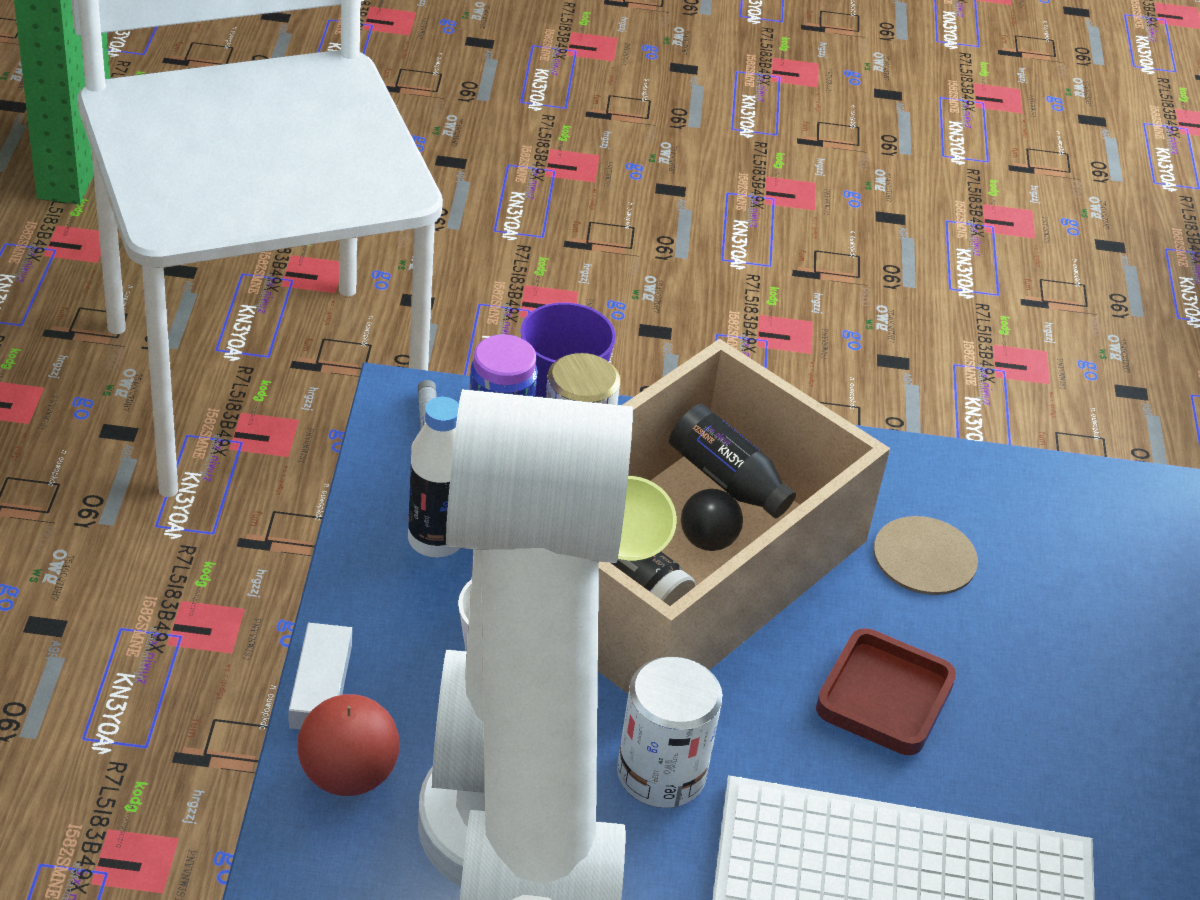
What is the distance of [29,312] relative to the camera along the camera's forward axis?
11.050ft

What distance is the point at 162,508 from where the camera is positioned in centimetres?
308.2

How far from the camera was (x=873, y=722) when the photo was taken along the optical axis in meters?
1.781

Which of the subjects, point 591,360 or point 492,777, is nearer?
point 492,777

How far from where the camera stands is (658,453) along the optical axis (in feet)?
6.465

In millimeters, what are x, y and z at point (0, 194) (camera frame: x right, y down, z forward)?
(-1019, -434, 3580)

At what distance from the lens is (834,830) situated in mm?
1695

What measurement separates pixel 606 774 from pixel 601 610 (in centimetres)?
13.6

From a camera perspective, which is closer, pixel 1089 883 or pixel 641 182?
pixel 1089 883

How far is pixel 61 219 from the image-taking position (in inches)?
139.60

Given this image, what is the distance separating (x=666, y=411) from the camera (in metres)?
1.936

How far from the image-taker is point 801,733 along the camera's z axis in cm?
178.6

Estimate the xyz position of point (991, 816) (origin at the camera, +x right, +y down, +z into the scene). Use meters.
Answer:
(0.324, 0.303, 1.741)

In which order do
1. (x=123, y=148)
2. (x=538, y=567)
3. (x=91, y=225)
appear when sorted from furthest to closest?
(x=91, y=225)
(x=123, y=148)
(x=538, y=567)

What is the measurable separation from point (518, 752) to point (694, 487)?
575mm

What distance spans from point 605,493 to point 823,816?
1.531ft

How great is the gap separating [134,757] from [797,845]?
52.03 inches
